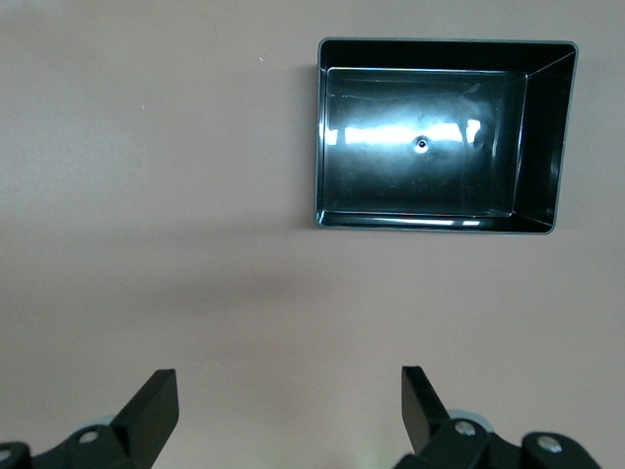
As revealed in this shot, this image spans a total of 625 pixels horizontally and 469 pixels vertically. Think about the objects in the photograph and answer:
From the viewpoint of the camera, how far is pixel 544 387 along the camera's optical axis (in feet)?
2.085

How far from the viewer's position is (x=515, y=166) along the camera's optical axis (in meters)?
0.581

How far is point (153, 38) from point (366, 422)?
71.2 cm

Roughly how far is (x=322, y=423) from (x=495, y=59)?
2.085ft

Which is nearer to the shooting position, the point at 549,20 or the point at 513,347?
the point at 549,20

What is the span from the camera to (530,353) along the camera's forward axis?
0.627 meters

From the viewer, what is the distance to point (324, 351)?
64.3cm

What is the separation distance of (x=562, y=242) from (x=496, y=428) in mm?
336

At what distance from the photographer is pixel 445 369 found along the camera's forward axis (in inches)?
25.13

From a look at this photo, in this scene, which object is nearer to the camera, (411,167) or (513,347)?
(411,167)

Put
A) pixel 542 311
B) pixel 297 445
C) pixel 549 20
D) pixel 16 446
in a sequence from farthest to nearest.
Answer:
pixel 297 445 → pixel 542 311 → pixel 549 20 → pixel 16 446

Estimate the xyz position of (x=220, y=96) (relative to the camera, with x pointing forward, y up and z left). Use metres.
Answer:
(0.582, 0.211, 0.141)

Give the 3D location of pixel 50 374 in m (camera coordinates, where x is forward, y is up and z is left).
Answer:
(0.672, -0.250, 0.465)

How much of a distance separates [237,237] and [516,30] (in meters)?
0.523

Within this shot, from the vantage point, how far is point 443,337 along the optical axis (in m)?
0.629

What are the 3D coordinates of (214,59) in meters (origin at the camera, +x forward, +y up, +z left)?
(0.573, 0.264, 0.148)

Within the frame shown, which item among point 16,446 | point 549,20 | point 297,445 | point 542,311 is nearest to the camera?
point 16,446

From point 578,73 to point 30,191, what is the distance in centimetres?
87.0

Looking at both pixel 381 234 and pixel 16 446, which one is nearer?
pixel 16 446

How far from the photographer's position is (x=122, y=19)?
56.9 cm

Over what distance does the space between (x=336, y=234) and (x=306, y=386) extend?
272 mm

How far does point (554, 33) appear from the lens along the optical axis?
551mm

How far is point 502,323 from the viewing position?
0.621 meters
